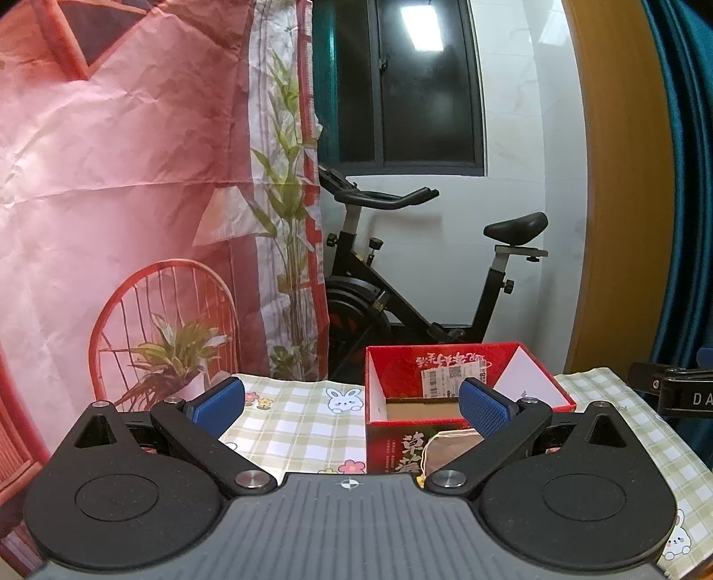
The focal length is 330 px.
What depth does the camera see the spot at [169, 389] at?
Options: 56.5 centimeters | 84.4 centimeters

56.5 centimeters

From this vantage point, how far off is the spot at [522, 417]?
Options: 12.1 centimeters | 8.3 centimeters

8.3 centimeters

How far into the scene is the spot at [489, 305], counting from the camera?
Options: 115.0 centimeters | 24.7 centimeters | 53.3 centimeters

115.0 centimeters

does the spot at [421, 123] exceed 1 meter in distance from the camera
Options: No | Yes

Yes

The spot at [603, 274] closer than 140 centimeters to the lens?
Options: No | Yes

Yes

